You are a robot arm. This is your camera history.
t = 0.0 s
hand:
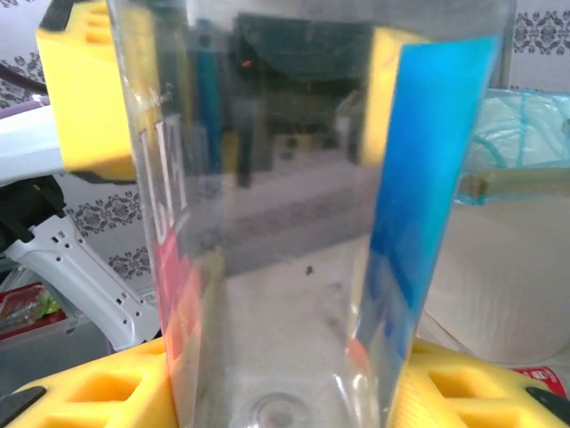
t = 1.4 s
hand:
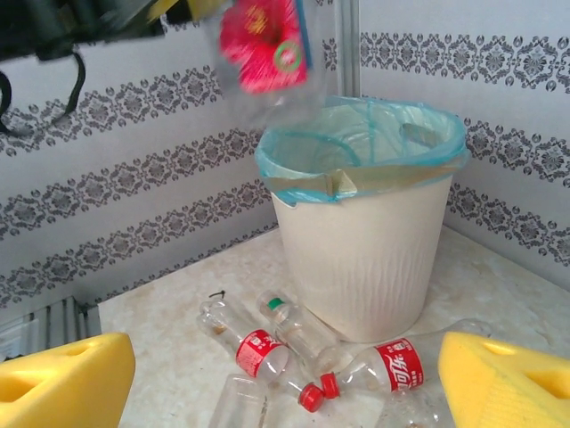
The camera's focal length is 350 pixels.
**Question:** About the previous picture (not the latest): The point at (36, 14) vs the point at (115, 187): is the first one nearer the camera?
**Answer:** yes

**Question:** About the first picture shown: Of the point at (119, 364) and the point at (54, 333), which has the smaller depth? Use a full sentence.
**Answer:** Looking at the point at (119, 364) and the point at (54, 333), the camera sits closer to the point at (119, 364).

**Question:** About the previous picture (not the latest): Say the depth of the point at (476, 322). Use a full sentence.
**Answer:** The depth at the point at (476, 322) is 458 mm.

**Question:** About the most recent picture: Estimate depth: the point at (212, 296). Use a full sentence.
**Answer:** The point at (212, 296) appears at a camera distance of 668 mm.

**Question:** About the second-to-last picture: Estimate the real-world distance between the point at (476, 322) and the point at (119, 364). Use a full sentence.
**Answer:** Measured in 3D, the distance from the point at (476, 322) to the point at (119, 364) is 492 mm.

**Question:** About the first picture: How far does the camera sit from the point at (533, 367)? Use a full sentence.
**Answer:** The depth at the point at (533, 367) is 412 mm.

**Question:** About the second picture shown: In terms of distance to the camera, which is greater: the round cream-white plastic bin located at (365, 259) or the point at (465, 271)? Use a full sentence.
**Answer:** Between the round cream-white plastic bin located at (365, 259) and the point at (465, 271), the one lying at greater depth is the point at (465, 271).

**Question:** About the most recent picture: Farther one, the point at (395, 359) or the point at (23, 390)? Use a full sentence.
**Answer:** Depth comparison of the point at (395, 359) and the point at (23, 390): the farther is the point at (395, 359).

